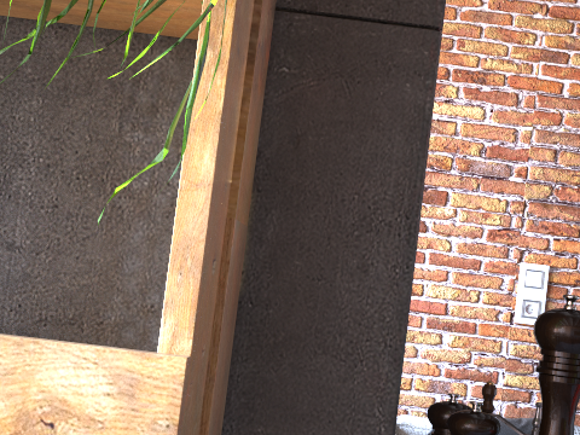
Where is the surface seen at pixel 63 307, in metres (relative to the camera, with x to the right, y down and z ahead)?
(-0.19, 0.08, 0.94)

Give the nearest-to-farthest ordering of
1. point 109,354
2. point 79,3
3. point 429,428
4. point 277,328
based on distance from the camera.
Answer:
point 109,354 → point 79,3 → point 277,328 → point 429,428

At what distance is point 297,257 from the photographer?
3.06 ft

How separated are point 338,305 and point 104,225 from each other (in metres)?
0.21

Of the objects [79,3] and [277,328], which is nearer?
[79,3]

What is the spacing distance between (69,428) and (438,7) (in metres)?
0.48

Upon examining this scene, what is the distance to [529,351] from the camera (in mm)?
4457

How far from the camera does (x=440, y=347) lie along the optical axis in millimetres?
4484

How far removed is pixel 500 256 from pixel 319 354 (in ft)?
12.1

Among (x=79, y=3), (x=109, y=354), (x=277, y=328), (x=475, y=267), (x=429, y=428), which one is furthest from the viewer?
(x=475, y=267)

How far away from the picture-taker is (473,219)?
14.8 ft

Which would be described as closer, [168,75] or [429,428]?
[168,75]

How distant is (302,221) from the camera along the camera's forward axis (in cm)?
93

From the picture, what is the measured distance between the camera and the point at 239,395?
93 cm

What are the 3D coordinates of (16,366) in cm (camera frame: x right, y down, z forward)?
(-18, 10, 73)

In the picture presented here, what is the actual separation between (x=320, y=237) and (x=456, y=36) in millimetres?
3795

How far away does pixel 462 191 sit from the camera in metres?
4.53

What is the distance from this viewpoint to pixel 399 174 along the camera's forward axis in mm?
932

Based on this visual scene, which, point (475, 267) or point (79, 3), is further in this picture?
point (475, 267)

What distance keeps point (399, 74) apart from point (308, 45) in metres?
0.08

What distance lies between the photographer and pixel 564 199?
177 inches

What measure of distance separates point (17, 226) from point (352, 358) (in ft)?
1.02

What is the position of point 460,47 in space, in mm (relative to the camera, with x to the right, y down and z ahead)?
(734, -729, 4572)
